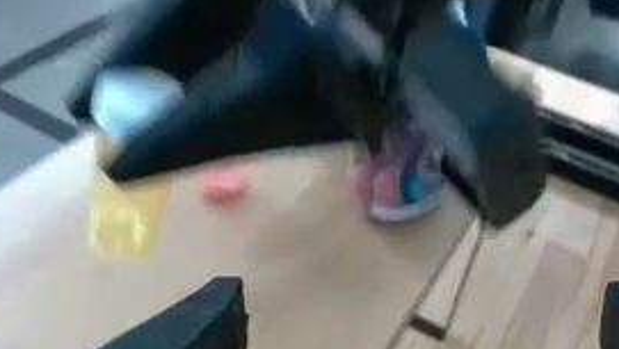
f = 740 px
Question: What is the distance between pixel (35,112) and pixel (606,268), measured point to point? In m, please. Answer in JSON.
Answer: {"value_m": 1.794}

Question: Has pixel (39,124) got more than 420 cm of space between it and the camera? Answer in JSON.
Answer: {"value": false}

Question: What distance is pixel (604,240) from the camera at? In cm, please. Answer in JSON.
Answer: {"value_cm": 59.7}

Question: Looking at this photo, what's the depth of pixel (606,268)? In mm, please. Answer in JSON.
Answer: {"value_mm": 572}

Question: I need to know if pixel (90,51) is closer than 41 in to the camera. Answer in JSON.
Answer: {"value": false}

